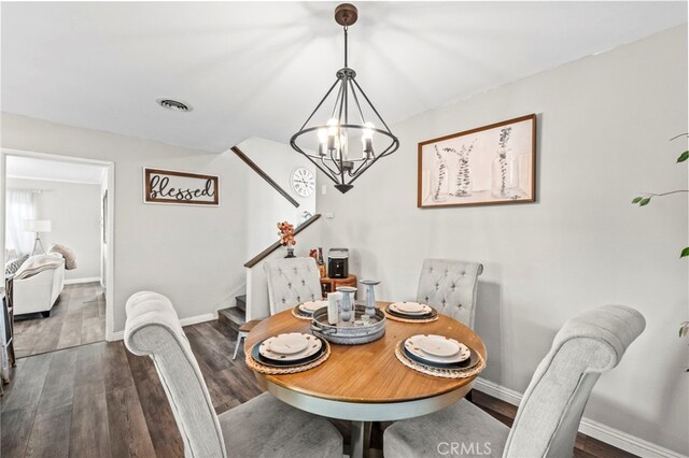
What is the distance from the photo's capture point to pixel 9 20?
1.45 meters

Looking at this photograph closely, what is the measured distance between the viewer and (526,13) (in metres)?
1.43

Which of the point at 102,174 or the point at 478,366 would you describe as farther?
the point at 102,174

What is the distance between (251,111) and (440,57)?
5.48ft

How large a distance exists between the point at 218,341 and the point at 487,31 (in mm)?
3654

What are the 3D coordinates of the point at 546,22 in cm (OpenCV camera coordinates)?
(108, -111, 149)

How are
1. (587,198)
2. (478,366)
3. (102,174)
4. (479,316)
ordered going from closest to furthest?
(478,366)
(587,198)
(479,316)
(102,174)

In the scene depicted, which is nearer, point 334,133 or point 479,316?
point 334,133

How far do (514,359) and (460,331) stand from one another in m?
0.97

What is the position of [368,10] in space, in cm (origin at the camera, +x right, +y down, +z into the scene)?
(12, -110, 141)

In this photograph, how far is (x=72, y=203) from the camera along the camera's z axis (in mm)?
6531

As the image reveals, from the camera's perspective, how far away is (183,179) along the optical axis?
3.65 metres

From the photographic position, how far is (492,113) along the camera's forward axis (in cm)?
218

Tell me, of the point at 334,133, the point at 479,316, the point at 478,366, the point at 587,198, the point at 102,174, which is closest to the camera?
the point at 478,366

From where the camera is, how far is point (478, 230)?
2.25 meters

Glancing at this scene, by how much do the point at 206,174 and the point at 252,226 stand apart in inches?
39.8

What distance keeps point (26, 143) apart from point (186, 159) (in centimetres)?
140

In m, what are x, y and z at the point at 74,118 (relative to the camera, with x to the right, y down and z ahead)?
(-2.66, -1.09, 2.76)

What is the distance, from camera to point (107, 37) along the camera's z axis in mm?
1587

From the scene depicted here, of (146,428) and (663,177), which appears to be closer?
(663,177)

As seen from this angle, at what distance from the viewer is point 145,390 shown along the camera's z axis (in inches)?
87.6

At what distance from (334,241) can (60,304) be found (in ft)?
15.8

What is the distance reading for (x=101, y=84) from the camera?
6.90 feet
